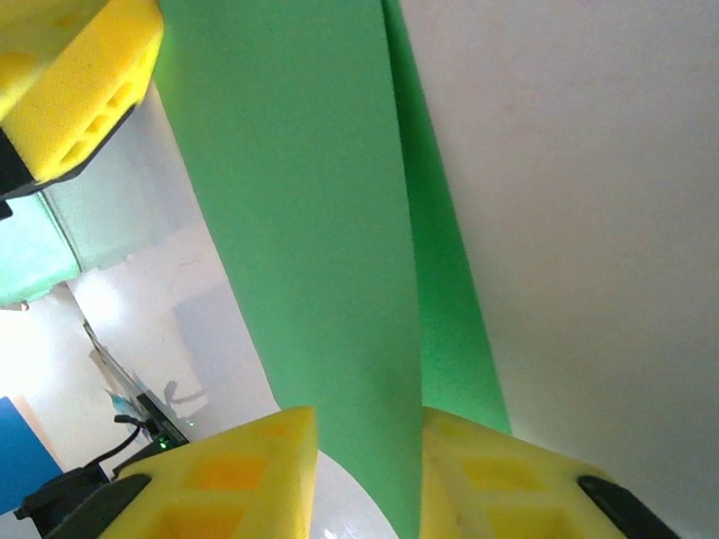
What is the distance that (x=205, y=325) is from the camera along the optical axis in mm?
220

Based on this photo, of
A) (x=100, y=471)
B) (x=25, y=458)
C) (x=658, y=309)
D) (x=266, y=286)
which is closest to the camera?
(x=658, y=309)

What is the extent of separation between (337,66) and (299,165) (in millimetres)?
25

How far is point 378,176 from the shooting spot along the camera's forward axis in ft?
0.27

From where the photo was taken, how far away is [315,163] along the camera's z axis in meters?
0.10

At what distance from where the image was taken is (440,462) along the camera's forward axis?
67mm

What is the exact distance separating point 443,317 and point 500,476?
0.110ft

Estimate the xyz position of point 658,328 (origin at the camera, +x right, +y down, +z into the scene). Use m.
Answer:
(0.043, 0.008, 0.063)

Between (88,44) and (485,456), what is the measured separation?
13.3 centimetres

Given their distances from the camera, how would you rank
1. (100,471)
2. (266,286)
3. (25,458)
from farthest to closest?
(25,458) > (100,471) > (266,286)

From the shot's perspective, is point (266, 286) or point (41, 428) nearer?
point (266, 286)

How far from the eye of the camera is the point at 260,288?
0.477ft

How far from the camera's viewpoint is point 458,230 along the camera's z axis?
0.265 ft

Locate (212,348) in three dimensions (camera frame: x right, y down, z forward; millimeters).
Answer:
(-75, 41, 229)

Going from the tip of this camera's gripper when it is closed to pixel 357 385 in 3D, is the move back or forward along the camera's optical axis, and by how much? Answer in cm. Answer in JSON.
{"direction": "forward", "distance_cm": 2.6}

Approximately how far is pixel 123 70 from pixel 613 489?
0.14m

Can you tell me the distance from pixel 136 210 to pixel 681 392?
0.22 metres

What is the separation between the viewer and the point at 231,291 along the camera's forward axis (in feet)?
0.57

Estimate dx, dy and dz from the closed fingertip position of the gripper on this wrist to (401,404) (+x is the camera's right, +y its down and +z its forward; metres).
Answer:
(0.009, -0.002, 0.011)

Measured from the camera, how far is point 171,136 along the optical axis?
0.15m

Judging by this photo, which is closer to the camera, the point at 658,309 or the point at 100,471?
the point at 658,309

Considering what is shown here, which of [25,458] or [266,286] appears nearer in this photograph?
[266,286]

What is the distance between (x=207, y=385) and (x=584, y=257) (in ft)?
0.84

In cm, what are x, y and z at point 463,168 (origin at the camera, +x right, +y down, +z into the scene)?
(1.8, -1.7, 7.4)

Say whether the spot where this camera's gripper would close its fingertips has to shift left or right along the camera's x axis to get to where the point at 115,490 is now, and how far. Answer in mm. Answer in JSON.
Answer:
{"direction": "left", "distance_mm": 35}

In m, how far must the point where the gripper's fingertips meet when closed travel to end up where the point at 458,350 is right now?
0.03

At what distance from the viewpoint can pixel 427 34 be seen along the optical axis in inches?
2.66
